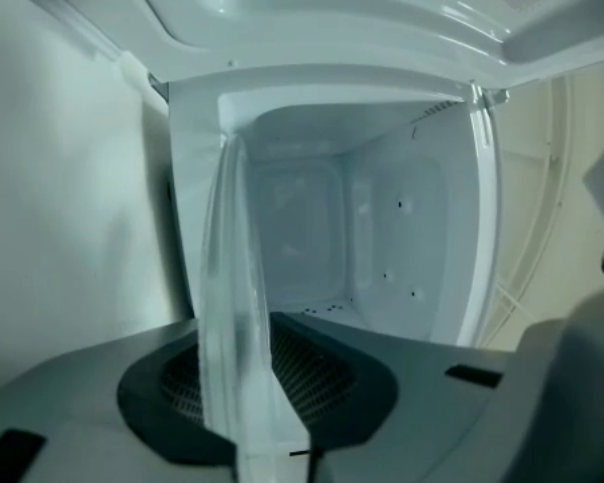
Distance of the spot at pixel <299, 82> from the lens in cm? 8.5
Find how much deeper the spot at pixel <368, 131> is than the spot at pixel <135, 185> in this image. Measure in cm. 13.2
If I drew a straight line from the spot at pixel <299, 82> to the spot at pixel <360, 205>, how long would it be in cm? 27.5
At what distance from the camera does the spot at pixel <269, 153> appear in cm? 28.7
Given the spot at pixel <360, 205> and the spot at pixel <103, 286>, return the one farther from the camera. spot at pixel <360, 205>
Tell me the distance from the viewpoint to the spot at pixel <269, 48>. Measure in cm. 5.8
